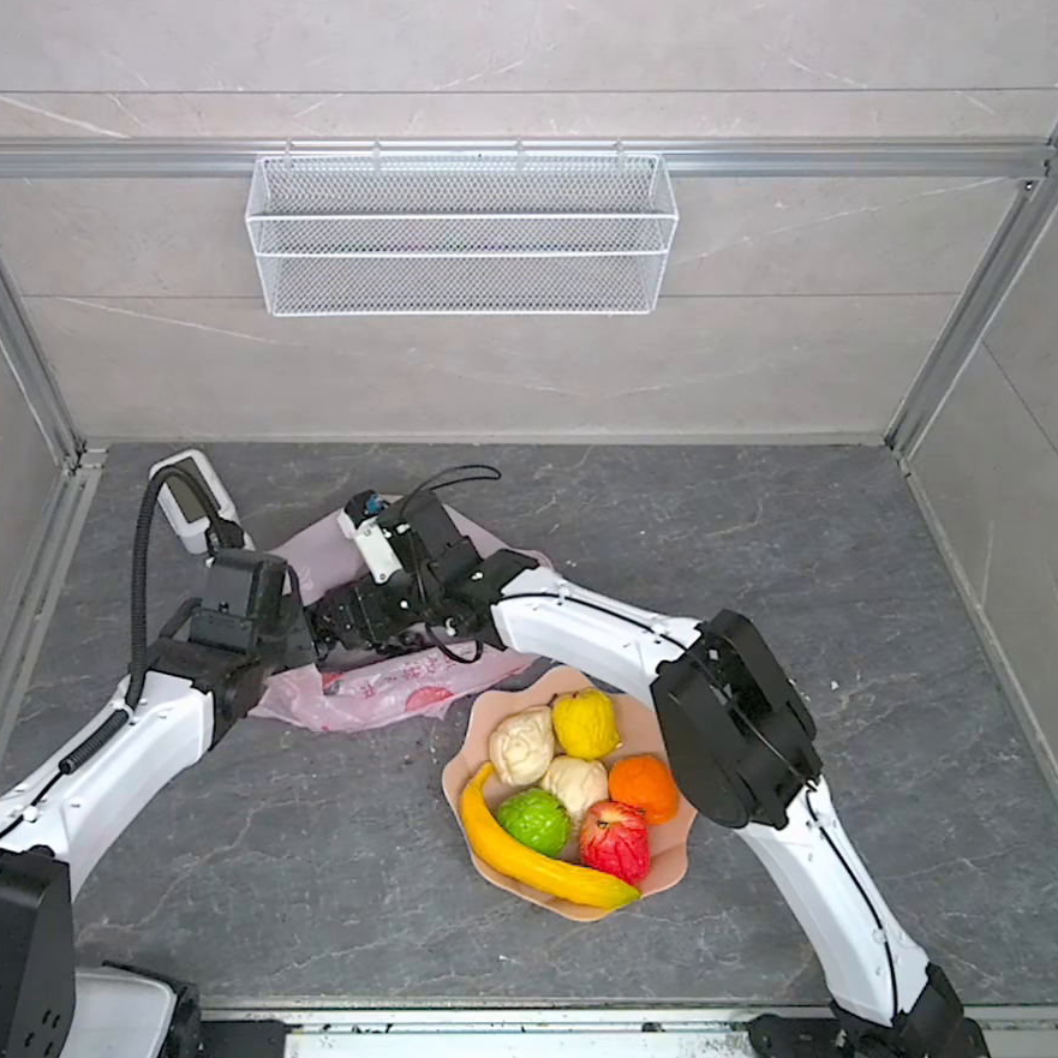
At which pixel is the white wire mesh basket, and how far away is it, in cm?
(320, 246), 90.1 cm
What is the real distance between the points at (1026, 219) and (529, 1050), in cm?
101.0
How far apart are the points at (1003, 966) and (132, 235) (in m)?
1.173
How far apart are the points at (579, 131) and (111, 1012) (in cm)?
89.4
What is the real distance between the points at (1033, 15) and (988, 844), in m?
0.815
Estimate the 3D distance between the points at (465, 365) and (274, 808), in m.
0.602
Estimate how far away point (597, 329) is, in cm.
111.6
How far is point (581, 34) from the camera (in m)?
0.851
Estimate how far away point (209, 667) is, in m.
0.627
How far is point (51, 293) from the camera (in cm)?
108.5
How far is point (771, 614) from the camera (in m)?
1.057
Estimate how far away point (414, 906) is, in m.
0.842
